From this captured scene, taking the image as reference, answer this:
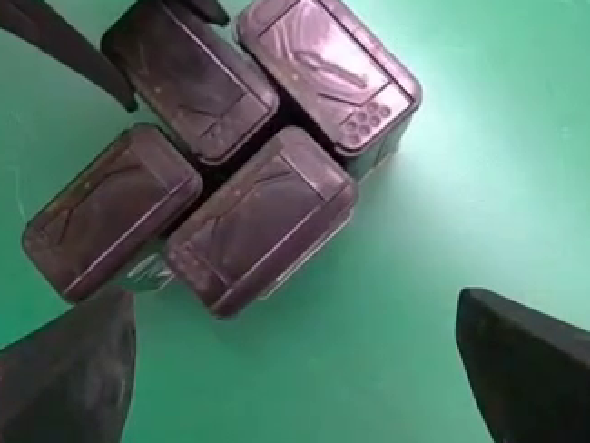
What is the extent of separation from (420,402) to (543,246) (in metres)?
0.081

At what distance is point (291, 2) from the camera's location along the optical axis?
0.179 m

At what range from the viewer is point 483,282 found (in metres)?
0.250

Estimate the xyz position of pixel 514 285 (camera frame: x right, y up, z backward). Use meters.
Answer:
(0.089, -0.026, -0.250)

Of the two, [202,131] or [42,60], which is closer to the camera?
[202,131]

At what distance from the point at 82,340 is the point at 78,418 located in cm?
1.0

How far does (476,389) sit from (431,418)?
15.6 centimetres

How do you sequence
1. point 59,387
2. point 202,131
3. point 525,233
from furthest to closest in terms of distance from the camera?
point 525,233 > point 202,131 > point 59,387

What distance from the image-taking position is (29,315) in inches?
10.35

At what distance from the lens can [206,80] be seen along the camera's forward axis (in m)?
0.178

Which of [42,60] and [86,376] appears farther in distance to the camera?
[42,60]

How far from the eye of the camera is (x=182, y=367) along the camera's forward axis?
0.843 feet

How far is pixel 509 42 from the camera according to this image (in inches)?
10.00

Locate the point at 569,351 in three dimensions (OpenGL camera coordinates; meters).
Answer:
(0.036, -0.017, -0.081)

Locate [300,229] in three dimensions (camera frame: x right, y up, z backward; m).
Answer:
(0.001, -0.002, -0.175)

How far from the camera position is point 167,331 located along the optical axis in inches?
10.17

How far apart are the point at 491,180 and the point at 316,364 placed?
0.347 ft

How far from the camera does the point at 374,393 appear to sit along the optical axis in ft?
0.824

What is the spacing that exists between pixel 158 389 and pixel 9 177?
121 mm

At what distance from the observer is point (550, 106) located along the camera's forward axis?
0.826 ft

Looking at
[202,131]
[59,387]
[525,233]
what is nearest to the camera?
[59,387]

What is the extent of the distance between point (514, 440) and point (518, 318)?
0.060 ft

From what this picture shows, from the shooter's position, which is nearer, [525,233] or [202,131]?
[202,131]
